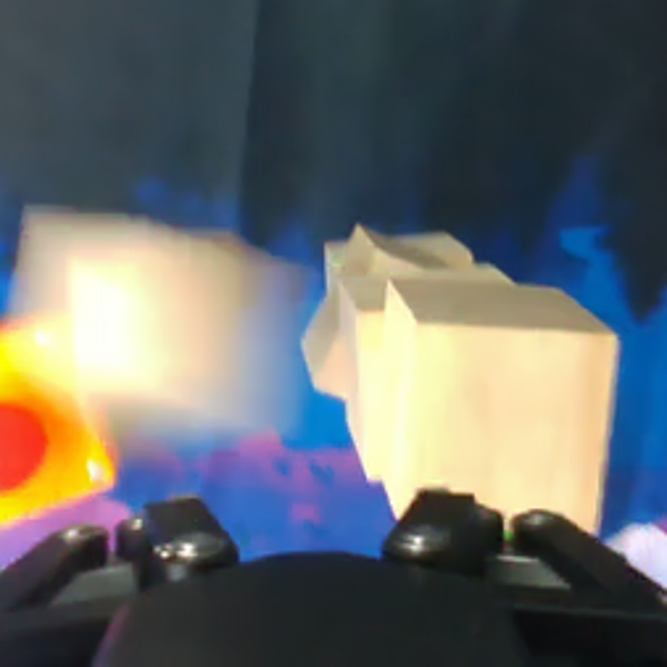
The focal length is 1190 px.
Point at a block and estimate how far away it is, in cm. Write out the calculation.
Location: (496, 349)
Edges: (394, 391), (609, 412)
Apparent size = √((609 - 394)² + (412 - 391)²) = 216 px
Physical size ≈ 6.0 cm
Distance = focal length · physical size / apparent size = 1190 · 6.0 / 216 = 33.1 cm
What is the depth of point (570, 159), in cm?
57.3
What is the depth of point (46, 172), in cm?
55.2
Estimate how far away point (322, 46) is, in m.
0.556
